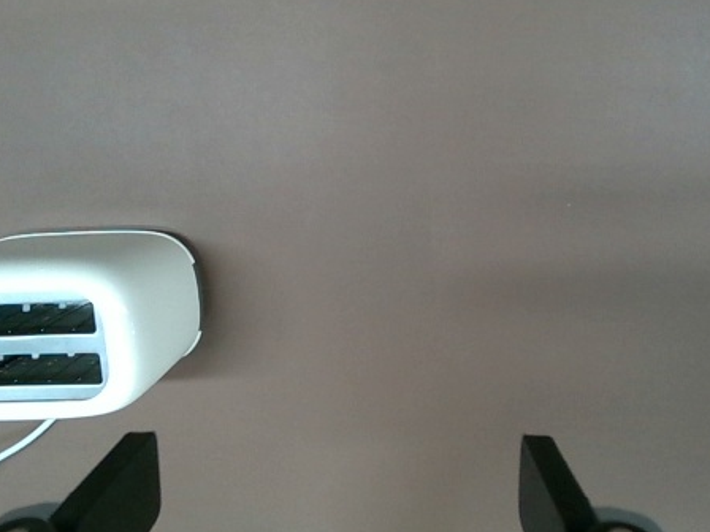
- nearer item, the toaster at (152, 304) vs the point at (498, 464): toaster at (152, 304)
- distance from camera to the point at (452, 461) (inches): 25.9
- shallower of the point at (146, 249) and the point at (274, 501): point at (146, 249)
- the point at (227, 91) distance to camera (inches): 23.4
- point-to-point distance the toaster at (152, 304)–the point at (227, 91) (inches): 8.7
